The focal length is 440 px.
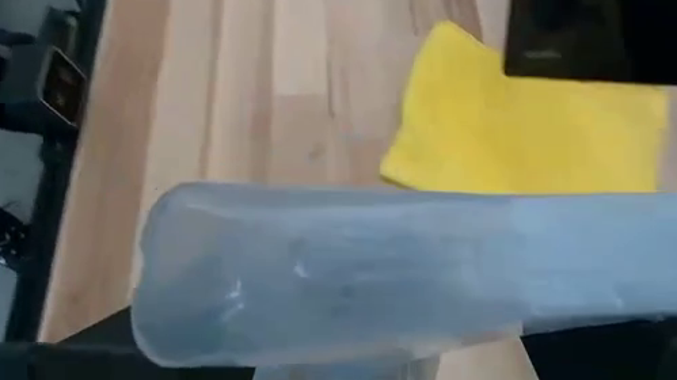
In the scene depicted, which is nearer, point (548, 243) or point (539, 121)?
point (548, 243)

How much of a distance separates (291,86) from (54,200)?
0.179 metres

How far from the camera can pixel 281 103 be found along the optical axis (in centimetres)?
33.2

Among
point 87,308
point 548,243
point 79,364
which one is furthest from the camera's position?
point 87,308

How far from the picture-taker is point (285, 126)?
325 millimetres

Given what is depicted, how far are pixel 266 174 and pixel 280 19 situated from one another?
13.8cm

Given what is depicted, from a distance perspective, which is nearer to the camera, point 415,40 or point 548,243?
point 548,243

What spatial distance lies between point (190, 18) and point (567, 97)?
303mm

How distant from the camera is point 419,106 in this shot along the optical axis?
327 mm

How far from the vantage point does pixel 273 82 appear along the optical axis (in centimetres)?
34.0

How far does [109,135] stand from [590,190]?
34.0cm

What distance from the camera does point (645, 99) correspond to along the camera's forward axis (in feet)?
1.050

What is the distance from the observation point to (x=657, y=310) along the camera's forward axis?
0.061 meters

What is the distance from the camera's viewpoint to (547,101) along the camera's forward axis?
319 millimetres

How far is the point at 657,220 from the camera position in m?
0.065

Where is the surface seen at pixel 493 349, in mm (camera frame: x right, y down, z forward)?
(95, 97, 269)

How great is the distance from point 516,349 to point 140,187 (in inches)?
10.33

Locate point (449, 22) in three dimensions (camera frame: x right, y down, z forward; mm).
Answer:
(93, -139, 359)

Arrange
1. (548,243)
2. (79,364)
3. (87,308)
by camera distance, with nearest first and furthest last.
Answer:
(79,364), (548,243), (87,308)

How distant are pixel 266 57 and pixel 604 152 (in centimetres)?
26.2

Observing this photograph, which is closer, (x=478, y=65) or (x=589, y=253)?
(x=589, y=253)

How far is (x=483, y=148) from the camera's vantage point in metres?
0.306

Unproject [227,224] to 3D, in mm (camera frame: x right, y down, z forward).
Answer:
(-14, 4, 58)
